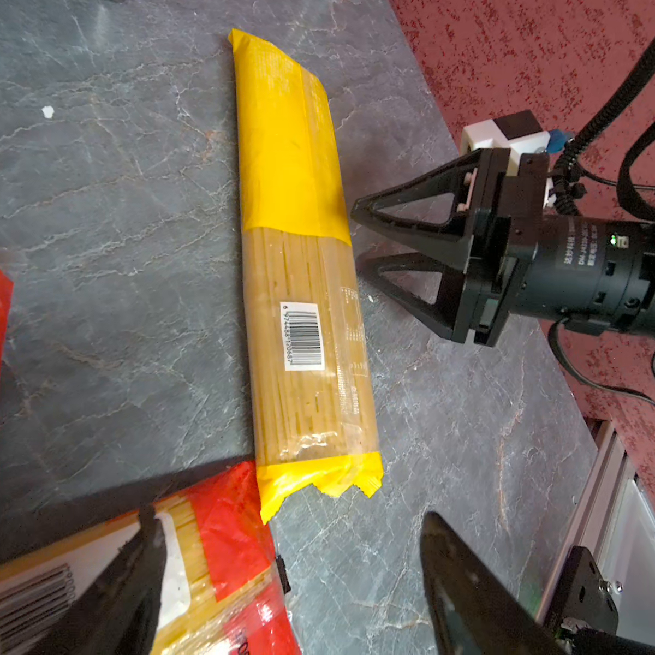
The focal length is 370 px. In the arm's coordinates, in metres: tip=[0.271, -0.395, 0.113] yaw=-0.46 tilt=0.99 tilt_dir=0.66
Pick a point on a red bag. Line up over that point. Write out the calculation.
Red bag: pixel (227, 539)
Going straight down, the gripper lands at: (185, 520)
Gap right in the picture ≈ 0.021 m
Gap up in the picture ≈ -0.008 m
Picture right, in the arm's axes = (cos(yaw), sin(yaw)) = (cos(-0.46), sin(-0.46)) = (0.896, -0.444)
Picture up, in the arm's axes = (-sin(yaw), cos(yaw)) = (0.444, 0.896)
Move = gap right · picture right + gap up · picture up = 0.021 · (0.896, -0.444) + (-0.008) · (0.444, 0.896) = (0.015, -0.016) m
Target = tip + move = (0.271, -0.395) + (0.015, -0.016) = (0.286, -0.411) m
Distance to move = √(0.015² + (-0.016)²) = 0.022 m
Lined up before the move (within 0.02 m)? 0.022 ≥ 0.02, so no
